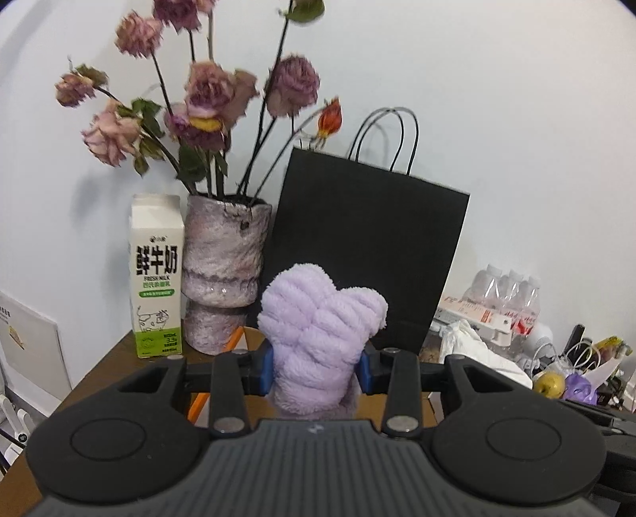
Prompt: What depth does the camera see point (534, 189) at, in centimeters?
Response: 47.3 centimeters

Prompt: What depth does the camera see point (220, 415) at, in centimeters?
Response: 6.3 centimeters

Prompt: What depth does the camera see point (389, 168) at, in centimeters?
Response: 47.3 centimeters

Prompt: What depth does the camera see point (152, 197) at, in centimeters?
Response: 35.1 centimeters

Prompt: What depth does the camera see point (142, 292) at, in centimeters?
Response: 34.9 centimeters

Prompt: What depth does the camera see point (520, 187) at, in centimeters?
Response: 47.3 centimeters

